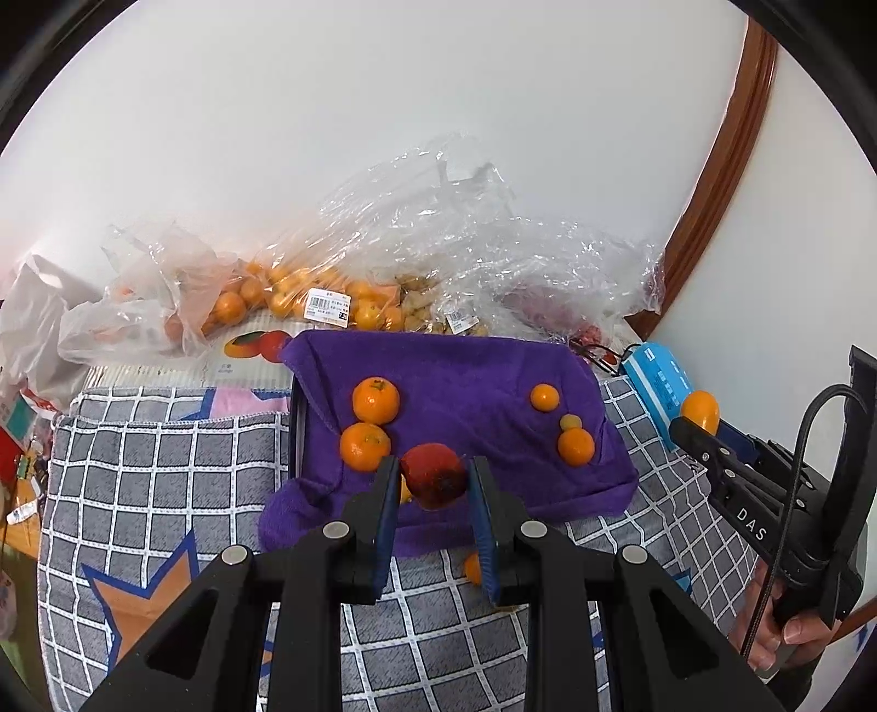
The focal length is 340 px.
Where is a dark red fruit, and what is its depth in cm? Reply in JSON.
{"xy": [436, 475], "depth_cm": 11.4}
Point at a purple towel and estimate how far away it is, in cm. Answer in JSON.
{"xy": [472, 378], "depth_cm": 37.7}
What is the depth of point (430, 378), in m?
0.36
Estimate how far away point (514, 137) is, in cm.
34.9
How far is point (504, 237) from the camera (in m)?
0.36
